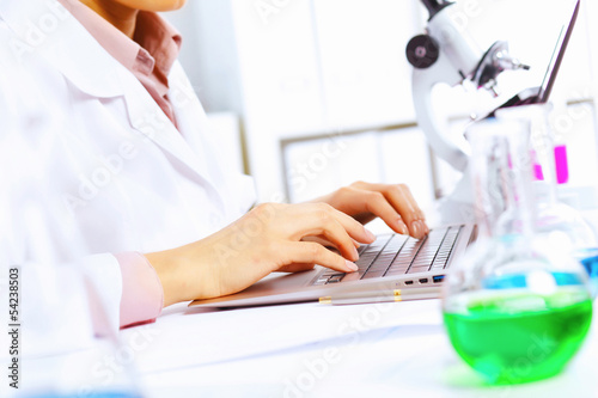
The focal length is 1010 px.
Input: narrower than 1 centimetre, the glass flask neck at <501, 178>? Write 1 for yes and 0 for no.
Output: 0
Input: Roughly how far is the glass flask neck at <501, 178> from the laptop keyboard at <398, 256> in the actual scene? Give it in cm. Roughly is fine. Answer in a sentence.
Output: As the crow flies, the glass flask neck at <501, 178> to the laptop keyboard at <398, 256> is 36 centimetres.
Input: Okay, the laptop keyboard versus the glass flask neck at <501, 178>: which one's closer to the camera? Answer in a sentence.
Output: Between the glass flask neck at <501, 178> and the laptop keyboard, the nearer to the camera turns out to be the glass flask neck.
